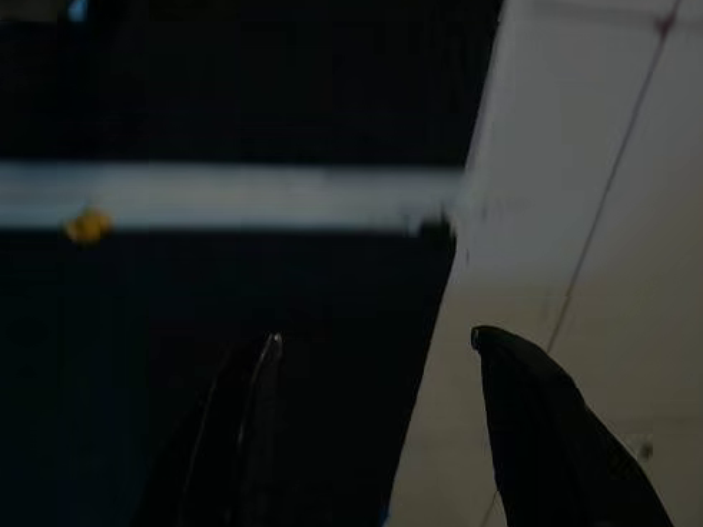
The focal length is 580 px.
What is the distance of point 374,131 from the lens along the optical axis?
1.681ft

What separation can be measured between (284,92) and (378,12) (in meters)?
0.10

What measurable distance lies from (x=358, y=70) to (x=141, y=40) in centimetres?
17.3

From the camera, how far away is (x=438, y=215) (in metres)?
0.59

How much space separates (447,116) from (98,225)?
1.086 feet

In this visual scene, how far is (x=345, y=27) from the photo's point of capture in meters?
0.46

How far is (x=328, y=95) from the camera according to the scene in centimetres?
48.5

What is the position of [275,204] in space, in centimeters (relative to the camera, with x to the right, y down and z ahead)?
(-7.0, -5.5, 53.6)

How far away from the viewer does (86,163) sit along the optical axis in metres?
0.48

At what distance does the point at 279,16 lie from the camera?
1.469 feet

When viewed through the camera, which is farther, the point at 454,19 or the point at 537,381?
the point at 454,19

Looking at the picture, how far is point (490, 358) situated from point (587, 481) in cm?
3.3

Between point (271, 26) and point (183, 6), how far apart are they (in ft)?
0.22

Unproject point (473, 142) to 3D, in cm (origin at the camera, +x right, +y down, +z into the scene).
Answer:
(11.7, -11.7, 56.8)

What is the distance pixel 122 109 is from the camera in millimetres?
464

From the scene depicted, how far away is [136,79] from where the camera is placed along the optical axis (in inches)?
17.84

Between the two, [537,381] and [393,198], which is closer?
[537,381]

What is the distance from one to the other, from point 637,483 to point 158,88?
46.1cm

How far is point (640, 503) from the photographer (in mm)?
71

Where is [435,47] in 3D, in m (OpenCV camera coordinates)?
(0.071, -0.182, 0.495)
